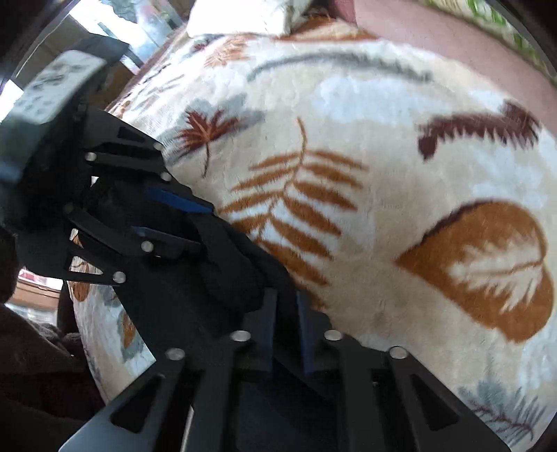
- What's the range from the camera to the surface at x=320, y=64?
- 0.192 m
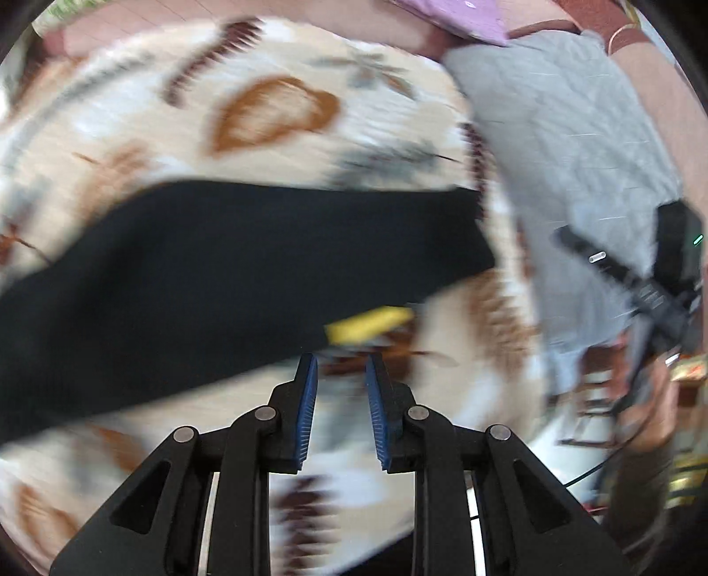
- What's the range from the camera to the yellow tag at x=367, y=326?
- 0.214 m
